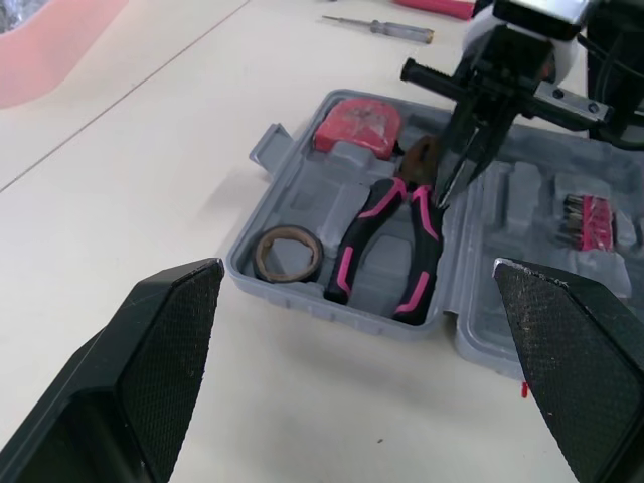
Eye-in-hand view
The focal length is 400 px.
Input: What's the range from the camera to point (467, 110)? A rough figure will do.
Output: Approximately 0.23 m.
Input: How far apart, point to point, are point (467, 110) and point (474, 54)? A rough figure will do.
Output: Around 0.03 m.
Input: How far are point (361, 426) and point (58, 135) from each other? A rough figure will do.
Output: Estimated: 0.32 m.
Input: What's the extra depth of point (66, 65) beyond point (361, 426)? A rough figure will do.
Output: Looks like 0.20 m.
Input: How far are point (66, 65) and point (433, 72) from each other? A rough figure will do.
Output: 0.35 m or so.
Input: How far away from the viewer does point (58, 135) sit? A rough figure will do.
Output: That's 0.33 m.
